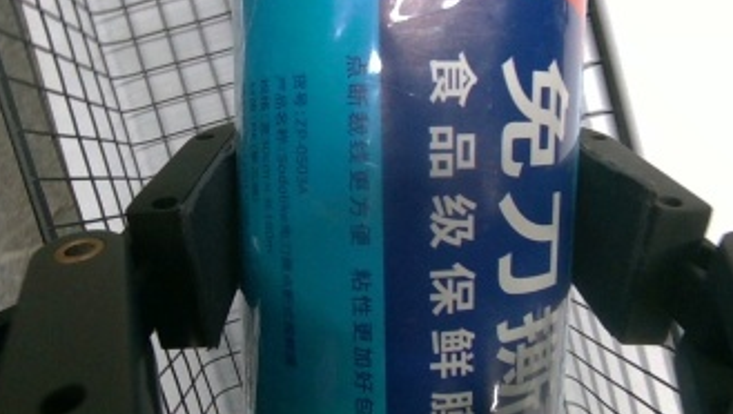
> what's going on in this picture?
a dark gripper is holding a blue and teal package with chinese writing on it, with a wire basket behind it.
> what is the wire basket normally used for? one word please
storage
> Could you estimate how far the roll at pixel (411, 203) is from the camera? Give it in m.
0.071 m, roughly.
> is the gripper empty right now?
no, it's holding a package
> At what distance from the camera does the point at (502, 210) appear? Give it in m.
About 0.074 m.
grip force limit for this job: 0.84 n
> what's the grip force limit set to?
the grip force limit is set to 0.84 n.
